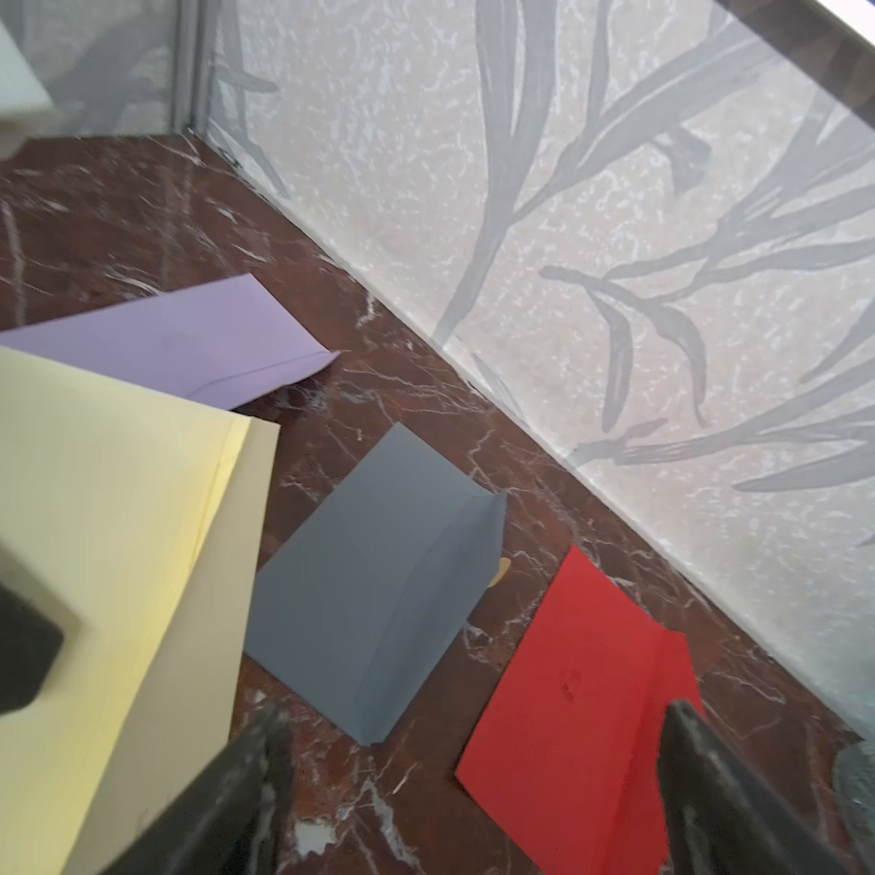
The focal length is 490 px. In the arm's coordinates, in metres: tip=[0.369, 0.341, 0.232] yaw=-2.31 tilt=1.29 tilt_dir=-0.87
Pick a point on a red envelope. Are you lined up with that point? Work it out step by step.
Red envelope: pixel (558, 760)
Spot straight below the gripper: (277, 874)
Offset right in the image ≈ 0.169 m
Offset up in the image ≈ 0.066 m
Image right, in the arm's axes = (cos(yaw), sin(yaw)) = (cos(-2.31), sin(-2.31)) = (-0.674, -0.739)
Image up, in the arm's axes = (-sin(yaw), cos(yaw)) = (0.739, -0.674)
Move = offset right × image right + offset up × image up = 0.169 × (-0.674, -0.739) + 0.066 × (0.739, -0.674) = (-0.065, -0.169) m
New position = tip + move = (0.369, 0.341) + (-0.065, -0.169) = (0.304, 0.172) m
Length of the move = √((-0.065)² + (-0.169)²) = 0.181 m
Lined up (within 0.02 m)? 0.181 ≥ 0.02, so no
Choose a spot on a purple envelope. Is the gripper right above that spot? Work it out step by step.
Purple envelope: pixel (208, 344)
Spot straight below the gripper: (277, 874)
Offset right in the image ≈ -0.145 m
Offset up in the image ≈ 0.305 m
Image right, in the arm's axes = (cos(yaw), sin(yaw)) = (cos(-2.31), sin(-2.31)) = (-0.674, -0.739)
Image up, in the arm's axes = (-sin(yaw), cos(yaw)) = (0.739, -0.674)
Move = offset right × image right + offset up × image up = -0.145 × (-0.674, -0.739) + 0.305 × (0.739, -0.674) = (0.323, -0.098) m
New position = tip + move = (0.369, 0.341) + (0.323, -0.098) = (0.692, 0.243) m
Length of the move = √(0.323² + (-0.098)²) = 0.338 m
Lined up (within 0.02 m)? 0.338 ≥ 0.02, so no
